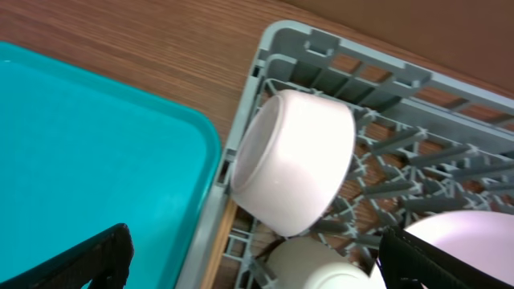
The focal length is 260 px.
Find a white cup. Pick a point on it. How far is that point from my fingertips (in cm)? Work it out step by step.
Where the fingertips would meet: at (254, 239), depth ≈ 9.5 cm
White cup: at (293, 157), depth ≈ 16.3 cm
Ahead = object depth - fingertip depth = 16.3 - 9.5 = 6.8 cm
Right of the fingertips ≈ 2.4 cm
Down from the fingertips ≈ -2.6 cm
Straight-line distance = √(ahead² + right² + down²) = √(6.8² + 2.4² + (-2.6)²) = 7.7 cm
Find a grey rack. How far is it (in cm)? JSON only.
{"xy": [299, 51], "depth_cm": 26.2}
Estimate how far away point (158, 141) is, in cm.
29.0
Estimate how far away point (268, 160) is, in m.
0.165
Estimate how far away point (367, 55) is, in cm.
23.8
